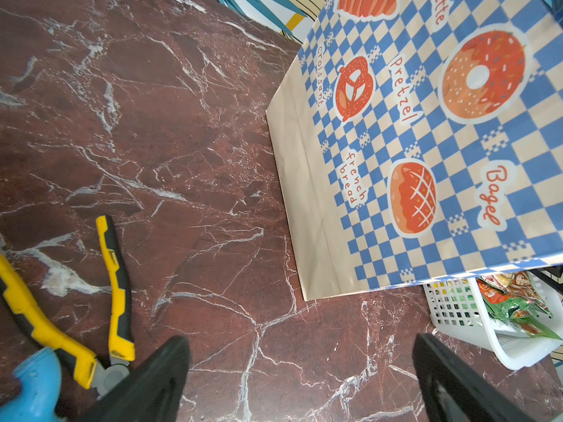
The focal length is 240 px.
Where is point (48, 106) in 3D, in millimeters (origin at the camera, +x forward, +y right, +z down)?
(264, -238, -100)

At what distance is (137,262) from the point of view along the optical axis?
0.247 metres

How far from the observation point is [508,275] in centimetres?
38.5

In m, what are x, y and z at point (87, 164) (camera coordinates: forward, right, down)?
(0.259, -0.197, -0.045)

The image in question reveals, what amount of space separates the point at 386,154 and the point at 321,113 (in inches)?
4.04

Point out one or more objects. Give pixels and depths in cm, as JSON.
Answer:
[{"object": "checkered paper bag", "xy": [439, 146], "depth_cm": 15.2}]

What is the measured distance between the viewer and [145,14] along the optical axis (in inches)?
14.01

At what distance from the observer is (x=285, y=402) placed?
254 millimetres

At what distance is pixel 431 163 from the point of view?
0.514ft

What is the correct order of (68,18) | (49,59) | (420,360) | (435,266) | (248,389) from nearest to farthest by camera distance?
(420,360) → (435,266) → (248,389) → (49,59) → (68,18)

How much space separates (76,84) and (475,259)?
1.336 feet

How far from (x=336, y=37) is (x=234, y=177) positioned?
192 millimetres

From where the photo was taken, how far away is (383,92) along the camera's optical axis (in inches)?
7.49

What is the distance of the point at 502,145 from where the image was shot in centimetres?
12.1

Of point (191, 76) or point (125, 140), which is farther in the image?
point (191, 76)

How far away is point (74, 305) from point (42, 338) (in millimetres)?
29

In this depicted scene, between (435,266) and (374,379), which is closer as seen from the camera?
(435,266)

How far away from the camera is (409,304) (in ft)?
1.228
